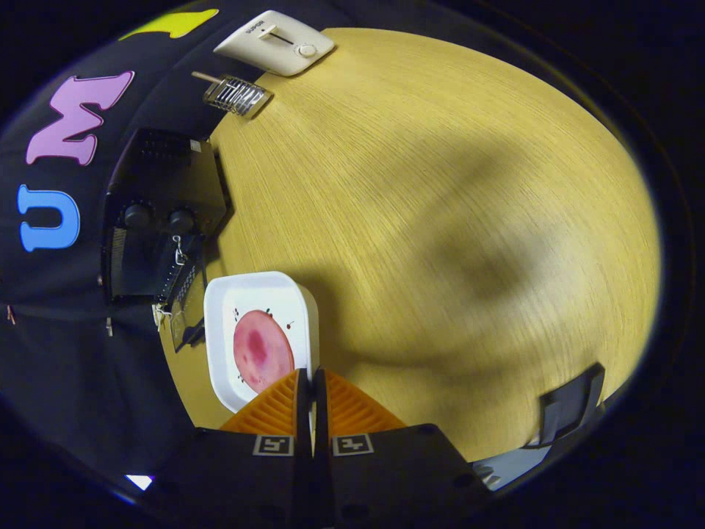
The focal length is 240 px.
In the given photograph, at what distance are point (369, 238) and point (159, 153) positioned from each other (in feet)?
1.205

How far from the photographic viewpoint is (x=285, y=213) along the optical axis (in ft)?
0.911

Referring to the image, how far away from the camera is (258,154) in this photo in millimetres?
300

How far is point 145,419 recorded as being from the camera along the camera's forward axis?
19.57 inches

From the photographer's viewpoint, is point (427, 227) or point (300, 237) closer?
point (427, 227)

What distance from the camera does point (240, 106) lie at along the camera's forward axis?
0.960 feet

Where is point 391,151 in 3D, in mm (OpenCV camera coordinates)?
(42, -126, 210)

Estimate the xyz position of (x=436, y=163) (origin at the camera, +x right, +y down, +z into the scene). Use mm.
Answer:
(78, -102, 189)

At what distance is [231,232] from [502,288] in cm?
34.9

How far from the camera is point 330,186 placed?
0.246 m

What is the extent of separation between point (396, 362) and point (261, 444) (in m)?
0.165

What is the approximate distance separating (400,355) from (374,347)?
0.086 feet

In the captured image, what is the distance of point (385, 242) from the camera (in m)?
0.214

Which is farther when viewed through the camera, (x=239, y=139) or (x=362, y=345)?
(x=239, y=139)

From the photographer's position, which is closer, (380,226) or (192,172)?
(380,226)

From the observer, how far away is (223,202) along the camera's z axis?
31.5cm

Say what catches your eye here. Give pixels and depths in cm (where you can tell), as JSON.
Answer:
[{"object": "dark bracket", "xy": [571, 413]}, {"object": "wooden table", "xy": [426, 220], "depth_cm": 19.5}, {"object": "white square plate", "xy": [220, 308]}, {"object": "knob", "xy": [308, 50]}, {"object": "black toaster oven", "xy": [161, 198], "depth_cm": 23.1}, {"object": "small wire rack", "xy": [236, 95]}]

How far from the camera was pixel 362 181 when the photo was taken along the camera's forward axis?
226 millimetres
